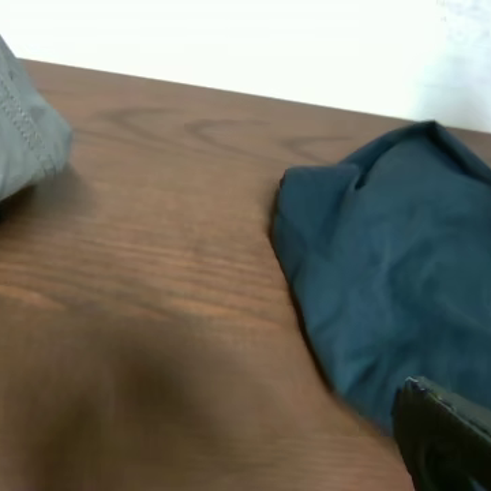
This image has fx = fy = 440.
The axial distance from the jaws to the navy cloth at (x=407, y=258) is 0.24 meters.
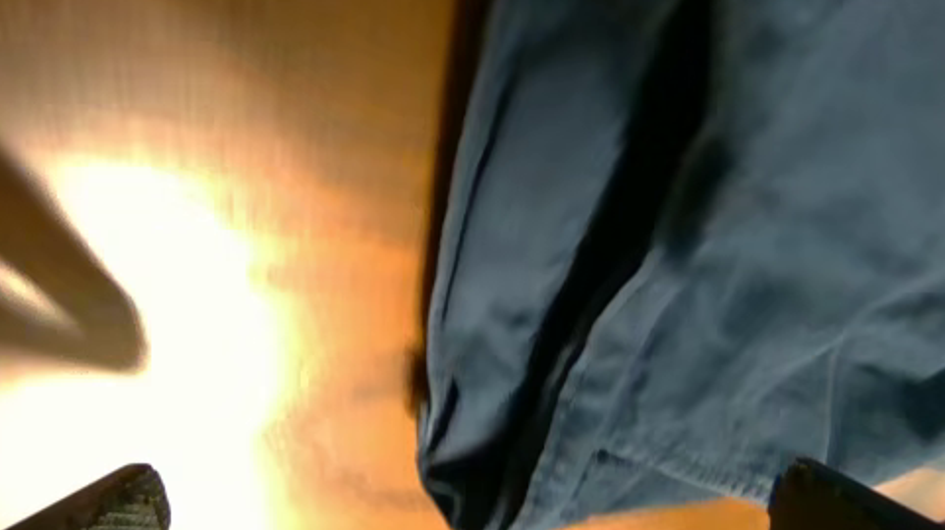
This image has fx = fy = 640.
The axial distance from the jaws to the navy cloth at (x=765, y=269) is 0.08 meters.
